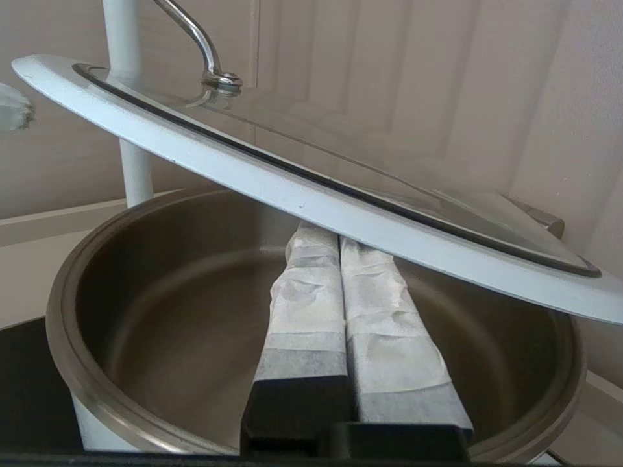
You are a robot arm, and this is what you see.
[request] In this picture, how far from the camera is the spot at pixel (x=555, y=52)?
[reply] 341 mm
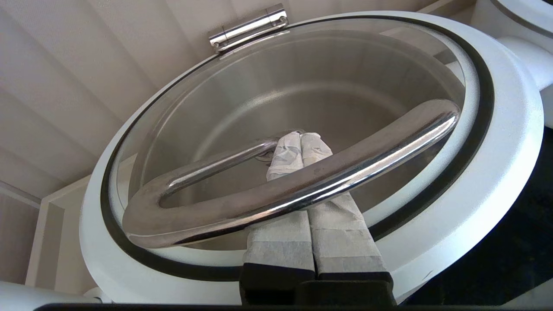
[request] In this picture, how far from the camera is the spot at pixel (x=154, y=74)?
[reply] 414 mm
